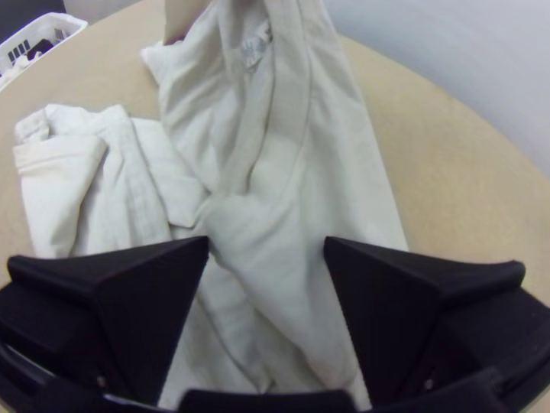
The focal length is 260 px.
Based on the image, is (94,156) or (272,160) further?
(94,156)

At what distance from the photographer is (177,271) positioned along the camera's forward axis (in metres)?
0.078

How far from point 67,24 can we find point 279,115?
65.2 centimetres

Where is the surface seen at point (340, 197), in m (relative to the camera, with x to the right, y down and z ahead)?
(0.027, -0.003, 0.105)

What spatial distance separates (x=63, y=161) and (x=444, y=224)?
351 mm

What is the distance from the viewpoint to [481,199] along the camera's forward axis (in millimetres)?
222

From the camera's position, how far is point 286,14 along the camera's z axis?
95 mm

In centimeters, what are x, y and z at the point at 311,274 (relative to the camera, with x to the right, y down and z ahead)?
(1.5, 2.9, 10.8)

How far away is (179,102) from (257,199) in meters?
0.104

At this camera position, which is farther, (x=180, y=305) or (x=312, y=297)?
(x=312, y=297)

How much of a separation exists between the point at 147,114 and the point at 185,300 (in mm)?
204

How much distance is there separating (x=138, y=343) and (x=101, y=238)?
136 millimetres

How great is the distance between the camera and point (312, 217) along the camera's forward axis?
4.24 inches

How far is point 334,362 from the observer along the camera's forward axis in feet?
0.374

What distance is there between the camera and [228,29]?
4.35 inches

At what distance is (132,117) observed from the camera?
0.710ft

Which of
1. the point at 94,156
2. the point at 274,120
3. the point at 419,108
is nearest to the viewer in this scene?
the point at 274,120

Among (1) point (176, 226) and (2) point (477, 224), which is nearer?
(1) point (176, 226)

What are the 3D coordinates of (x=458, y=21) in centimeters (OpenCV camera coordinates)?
(28.3, -26.4, 24.6)

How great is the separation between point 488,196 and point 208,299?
11.78 inches

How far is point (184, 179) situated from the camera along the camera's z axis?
19.1 centimetres

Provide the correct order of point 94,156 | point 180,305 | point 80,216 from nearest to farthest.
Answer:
point 180,305 < point 80,216 < point 94,156

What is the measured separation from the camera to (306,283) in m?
0.107
